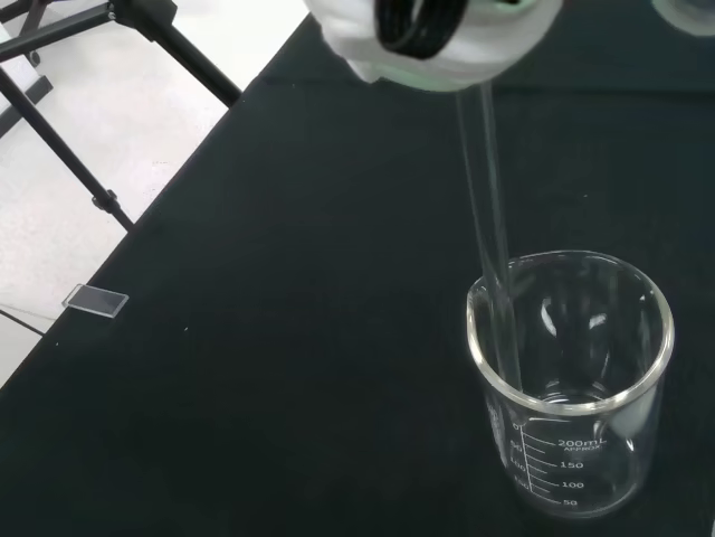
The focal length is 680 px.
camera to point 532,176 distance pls 43 cm
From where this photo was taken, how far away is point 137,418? 38 cm
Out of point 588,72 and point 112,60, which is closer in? point 588,72
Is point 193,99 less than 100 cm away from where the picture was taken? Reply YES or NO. NO
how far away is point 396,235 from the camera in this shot 43 cm
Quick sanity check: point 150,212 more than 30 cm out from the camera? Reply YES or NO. YES
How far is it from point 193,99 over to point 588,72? 179 cm
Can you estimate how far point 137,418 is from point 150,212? 18 cm
